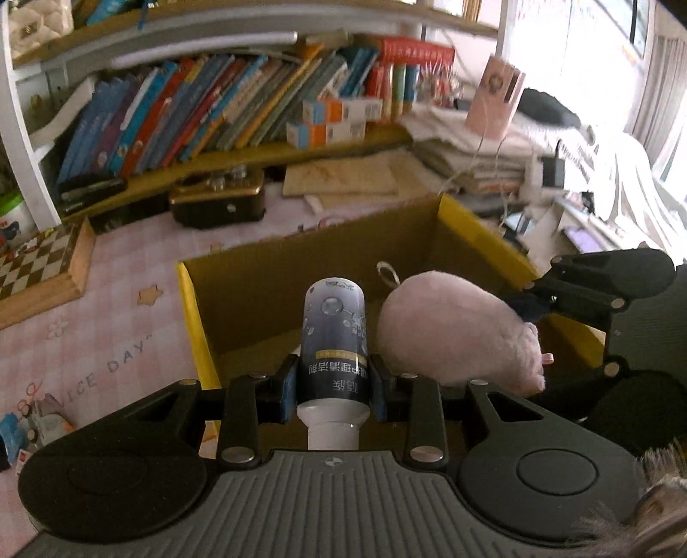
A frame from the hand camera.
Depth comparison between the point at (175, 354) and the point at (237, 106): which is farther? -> the point at (237, 106)
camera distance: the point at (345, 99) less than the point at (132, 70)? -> no
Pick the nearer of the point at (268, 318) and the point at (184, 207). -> the point at (268, 318)
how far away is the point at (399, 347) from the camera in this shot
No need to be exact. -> around 6 inches
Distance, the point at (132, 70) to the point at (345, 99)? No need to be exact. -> around 15 inches
